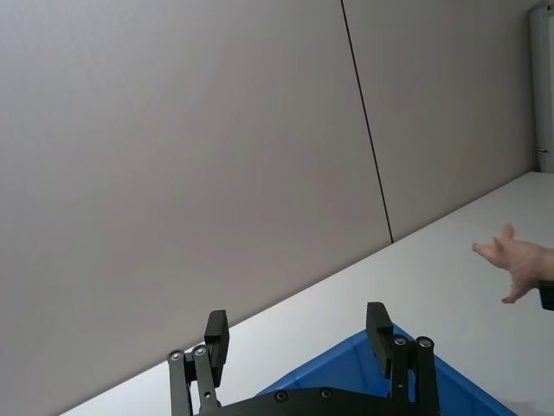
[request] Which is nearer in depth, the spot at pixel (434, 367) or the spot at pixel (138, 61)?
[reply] the spot at pixel (434, 367)
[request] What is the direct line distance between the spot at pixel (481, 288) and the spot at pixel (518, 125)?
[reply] 46.6 cm
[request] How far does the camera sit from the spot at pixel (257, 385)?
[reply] 44.1 cm
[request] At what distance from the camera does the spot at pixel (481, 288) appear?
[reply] 49.4 cm
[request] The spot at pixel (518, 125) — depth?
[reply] 75.9 cm
